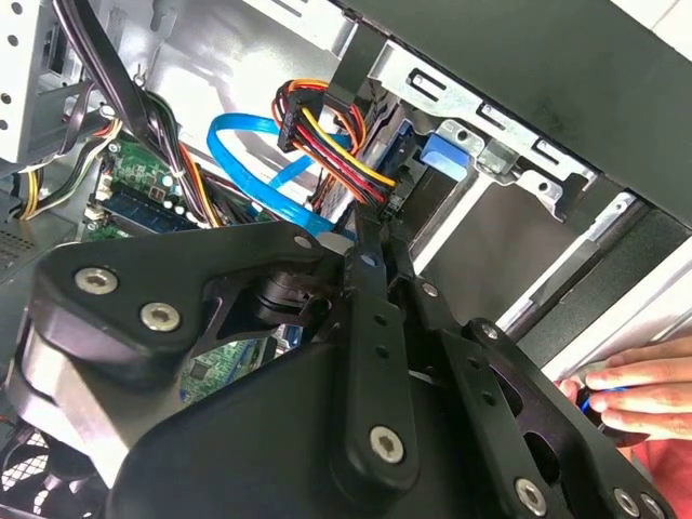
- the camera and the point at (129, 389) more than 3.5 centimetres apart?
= Yes
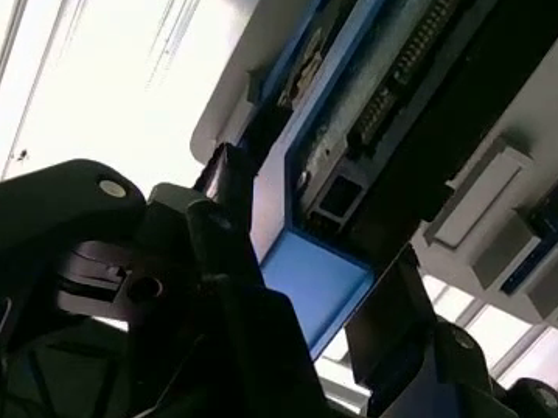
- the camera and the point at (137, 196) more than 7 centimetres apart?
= Yes
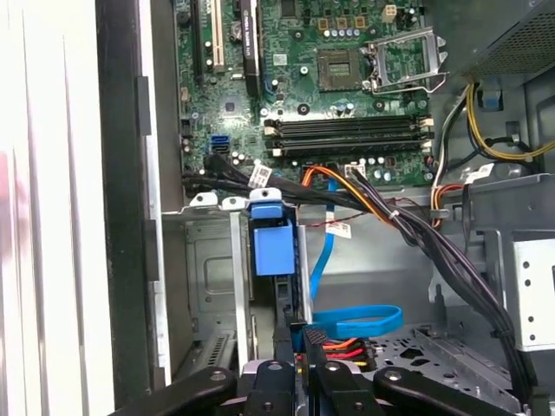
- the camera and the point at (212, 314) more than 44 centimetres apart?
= No
